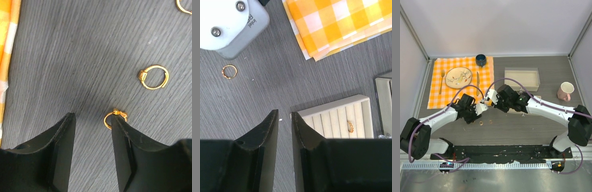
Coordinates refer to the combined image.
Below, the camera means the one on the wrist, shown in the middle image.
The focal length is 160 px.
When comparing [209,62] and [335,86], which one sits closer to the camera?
[209,62]

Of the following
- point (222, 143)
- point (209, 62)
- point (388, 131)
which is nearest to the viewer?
point (222, 143)

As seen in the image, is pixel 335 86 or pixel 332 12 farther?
pixel 335 86

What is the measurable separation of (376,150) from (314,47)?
220 millimetres

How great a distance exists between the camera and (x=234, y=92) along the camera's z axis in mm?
237

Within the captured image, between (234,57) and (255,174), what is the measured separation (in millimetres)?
74

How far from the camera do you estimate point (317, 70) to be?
263 millimetres

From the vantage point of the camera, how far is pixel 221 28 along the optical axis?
8.4 cm

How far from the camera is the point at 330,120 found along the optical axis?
26.8 centimetres

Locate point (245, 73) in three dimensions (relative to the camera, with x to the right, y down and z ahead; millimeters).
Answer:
(-77, -35, 236)

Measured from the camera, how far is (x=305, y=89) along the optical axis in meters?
0.264

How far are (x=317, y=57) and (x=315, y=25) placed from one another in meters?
0.046

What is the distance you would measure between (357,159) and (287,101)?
229 mm

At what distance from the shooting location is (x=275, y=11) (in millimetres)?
230

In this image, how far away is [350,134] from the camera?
0.931 ft

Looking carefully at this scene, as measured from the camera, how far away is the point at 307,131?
0.095m

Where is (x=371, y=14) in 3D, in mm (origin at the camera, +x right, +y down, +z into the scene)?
(122, -133, 260)
